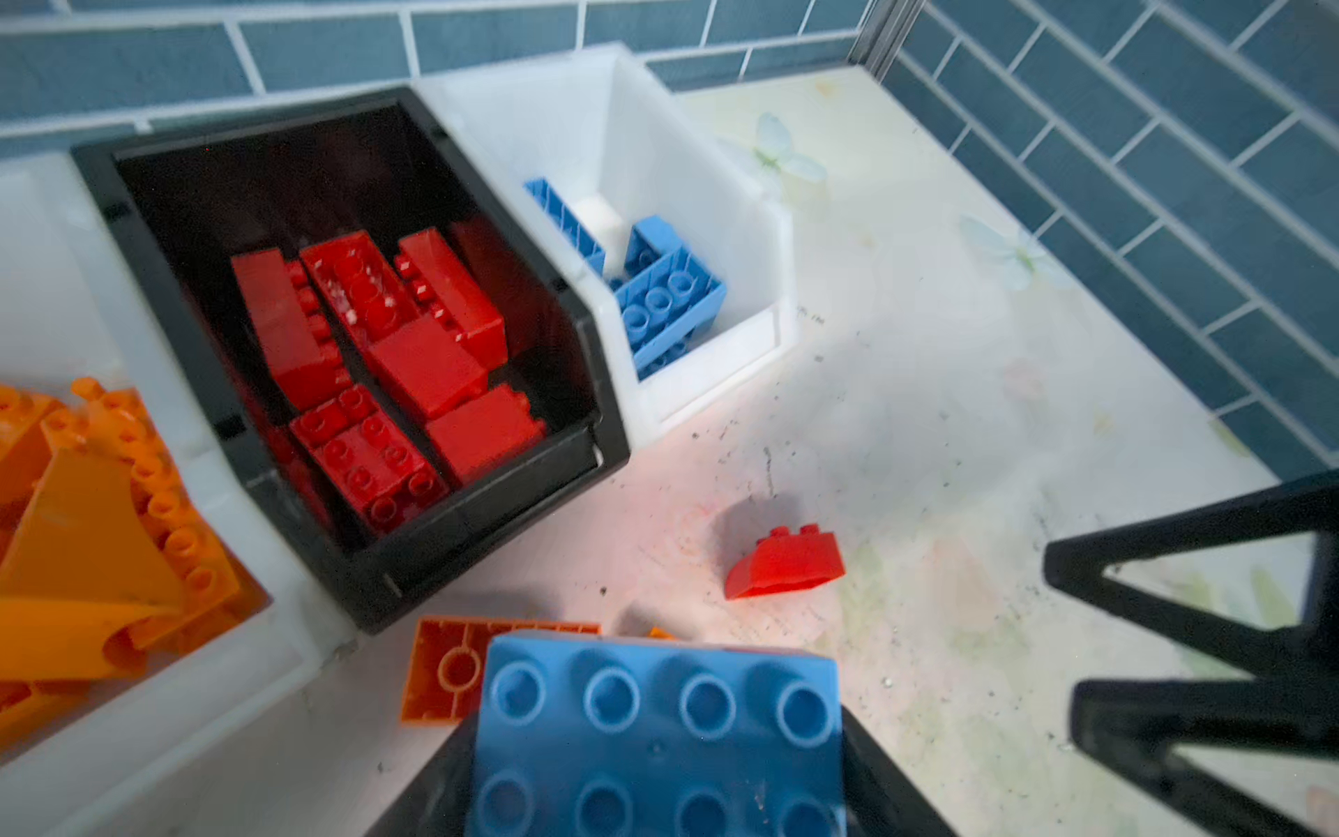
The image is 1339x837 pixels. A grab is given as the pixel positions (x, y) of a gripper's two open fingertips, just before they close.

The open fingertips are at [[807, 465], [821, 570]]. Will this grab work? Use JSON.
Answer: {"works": false, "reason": "finger_hits_object"}

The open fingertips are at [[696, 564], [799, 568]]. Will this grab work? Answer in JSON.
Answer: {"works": false, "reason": "finger_hits_object"}

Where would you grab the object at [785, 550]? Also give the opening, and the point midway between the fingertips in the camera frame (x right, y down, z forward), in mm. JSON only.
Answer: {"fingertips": [[757, 516], [782, 616]], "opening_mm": 46, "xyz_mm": [57, 54, 231]}

